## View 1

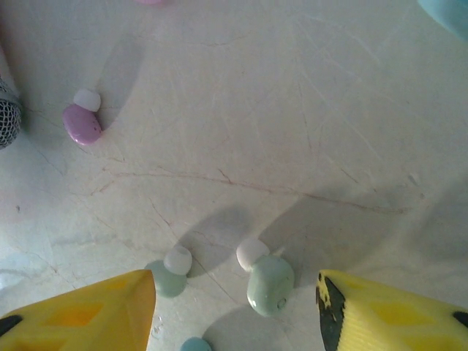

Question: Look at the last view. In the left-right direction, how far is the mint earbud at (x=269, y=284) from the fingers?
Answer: Right: 1.3 centimeters.

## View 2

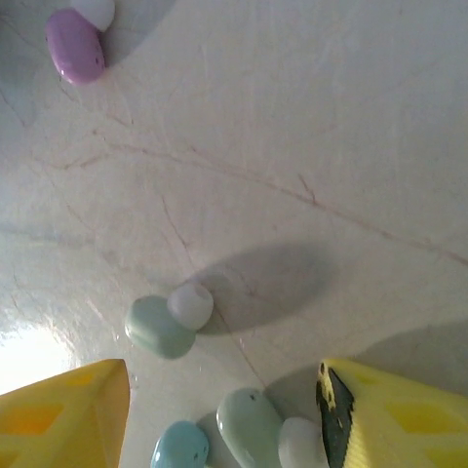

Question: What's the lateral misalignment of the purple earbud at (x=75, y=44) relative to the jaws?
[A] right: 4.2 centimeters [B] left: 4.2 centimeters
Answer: B

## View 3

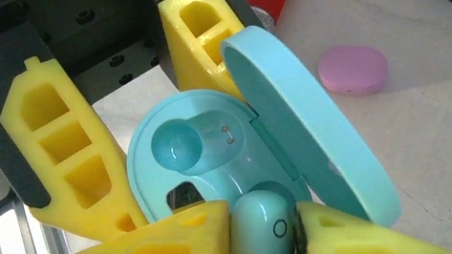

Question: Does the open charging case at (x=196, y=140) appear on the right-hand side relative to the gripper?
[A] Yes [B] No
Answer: B

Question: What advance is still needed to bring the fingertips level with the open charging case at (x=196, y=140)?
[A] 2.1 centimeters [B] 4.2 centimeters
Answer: A

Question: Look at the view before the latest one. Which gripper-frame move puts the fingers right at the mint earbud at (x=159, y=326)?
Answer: Left: 1.7 centimeters, up: 0.5 centimeters, forward: 1.3 centimeters.

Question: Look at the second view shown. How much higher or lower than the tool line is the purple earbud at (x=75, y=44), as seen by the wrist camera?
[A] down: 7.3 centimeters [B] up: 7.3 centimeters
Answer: B

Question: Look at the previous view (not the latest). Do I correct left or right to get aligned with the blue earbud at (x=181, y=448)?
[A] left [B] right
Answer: A

